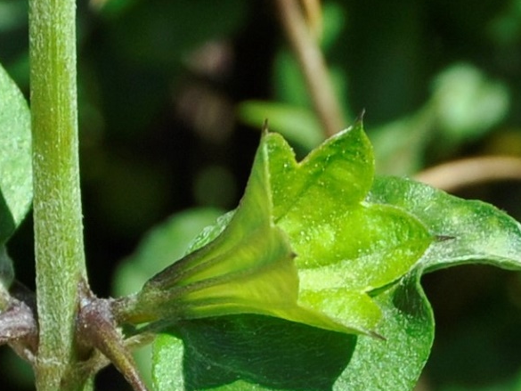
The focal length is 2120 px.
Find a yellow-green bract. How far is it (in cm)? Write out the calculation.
Position in the image: (296, 246)
Endpoints: (121, 313), (394, 206)
Span in pixels = sqrt((394 - 121)^2 + (313 - 206)^2) = 293 px
Real span: about 1.8 cm
Distance = focal length * real span / span in pixels = 2120 * 1.8 / 293 = 13.0 cm
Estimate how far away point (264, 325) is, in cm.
13.3
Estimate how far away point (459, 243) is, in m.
0.133
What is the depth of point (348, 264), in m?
0.133
